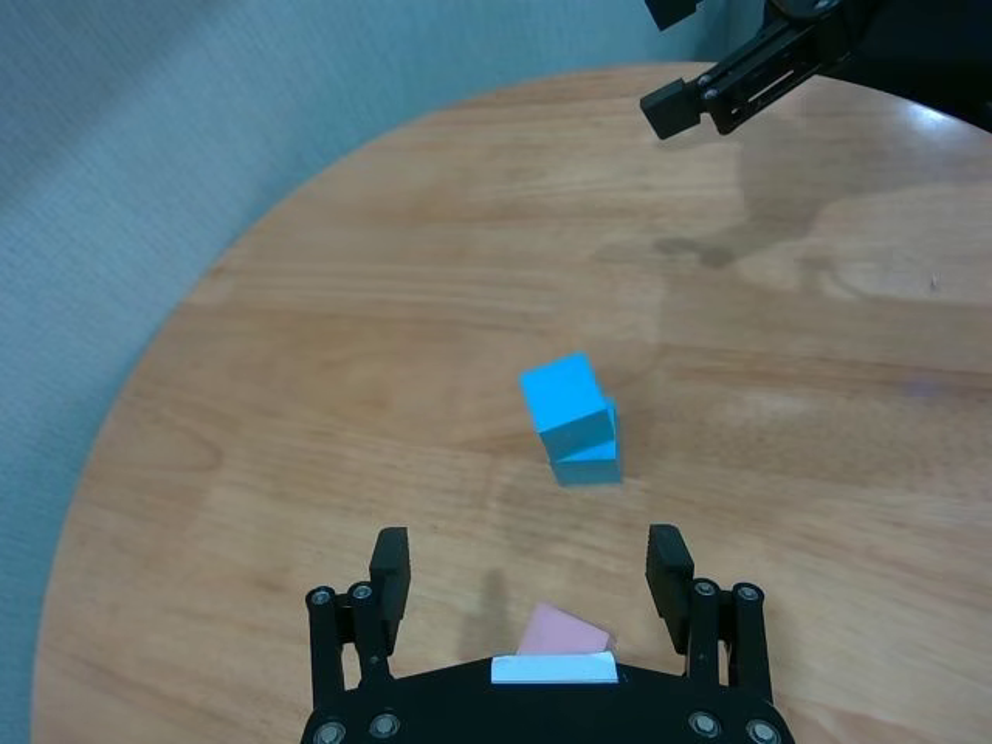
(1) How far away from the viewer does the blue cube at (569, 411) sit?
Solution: about 248 mm
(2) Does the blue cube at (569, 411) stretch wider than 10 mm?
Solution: yes
